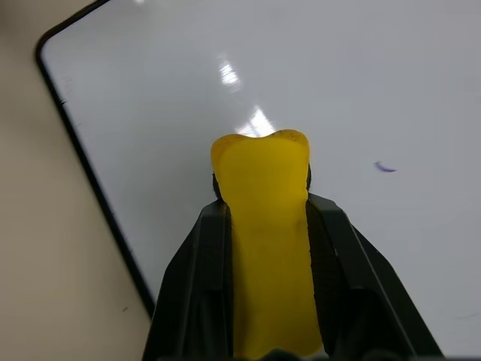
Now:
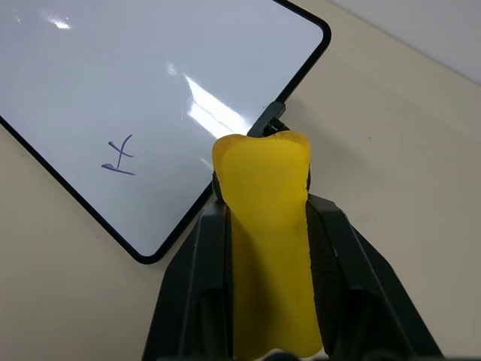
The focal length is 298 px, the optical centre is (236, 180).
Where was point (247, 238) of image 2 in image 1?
moved
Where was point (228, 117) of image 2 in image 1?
out of view
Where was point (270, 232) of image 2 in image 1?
moved
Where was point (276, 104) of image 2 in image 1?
out of view
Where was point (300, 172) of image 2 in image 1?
moved
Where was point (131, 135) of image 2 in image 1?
out of view
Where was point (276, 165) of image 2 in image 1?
moved
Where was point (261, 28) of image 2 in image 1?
out of view
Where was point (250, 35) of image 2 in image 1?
out of view
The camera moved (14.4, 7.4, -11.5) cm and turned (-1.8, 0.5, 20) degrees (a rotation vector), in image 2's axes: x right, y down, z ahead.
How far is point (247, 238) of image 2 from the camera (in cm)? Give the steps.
In image 1: it moved, so can't triangulate
Estimated depth ≈ 9.0 cm
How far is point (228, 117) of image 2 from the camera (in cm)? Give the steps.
In image 1: out of view, so can't triangulate
Estimated depth ≈ 19.9 cm
